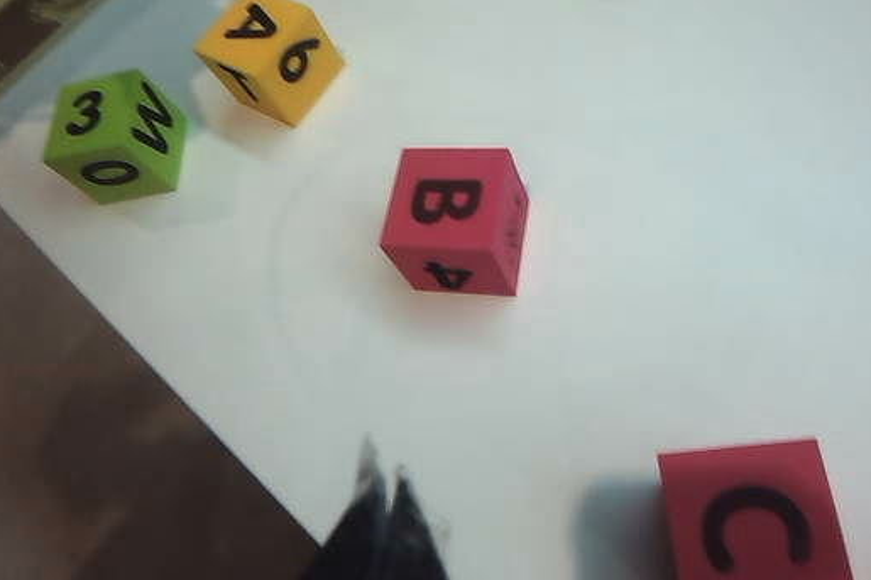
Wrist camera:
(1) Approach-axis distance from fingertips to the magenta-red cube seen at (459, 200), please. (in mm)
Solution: Approx. 219 millimeters
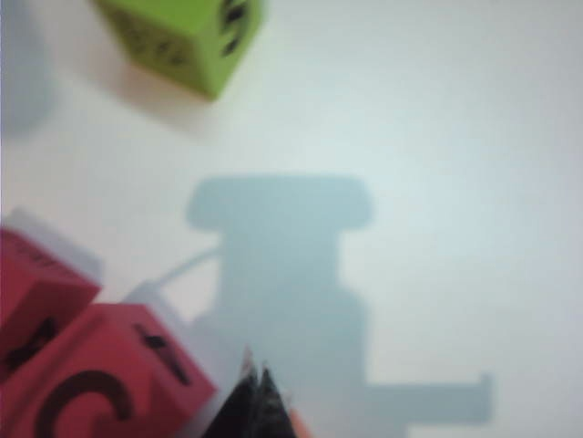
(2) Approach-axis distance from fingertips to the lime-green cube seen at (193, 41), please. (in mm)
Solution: Approx. 113 millimeters
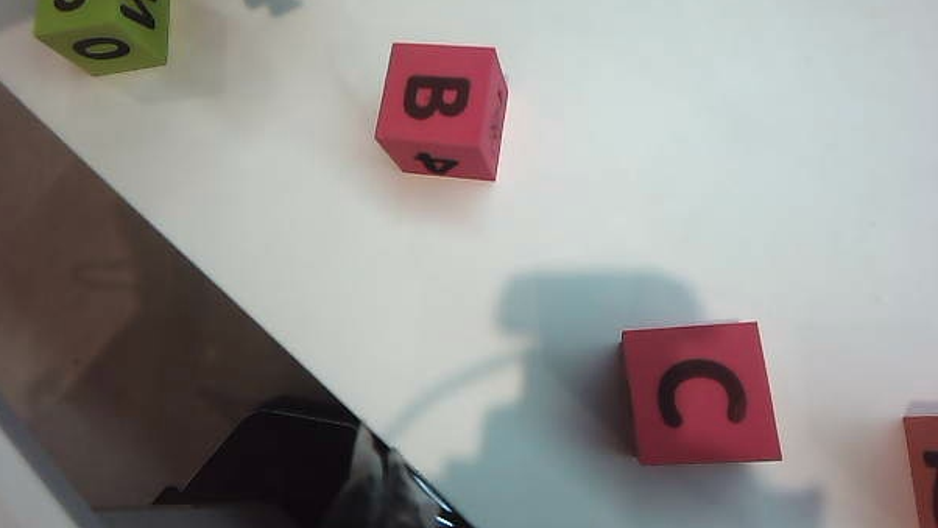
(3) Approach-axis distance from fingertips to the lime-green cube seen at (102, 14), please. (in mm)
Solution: Approx. 314 millimeters
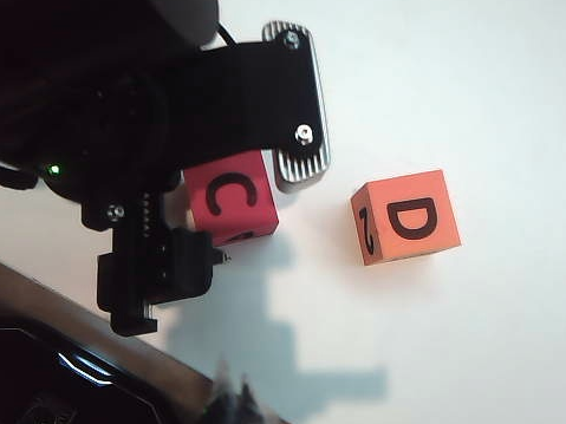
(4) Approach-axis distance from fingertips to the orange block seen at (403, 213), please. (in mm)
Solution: Approx. 221 millimeters
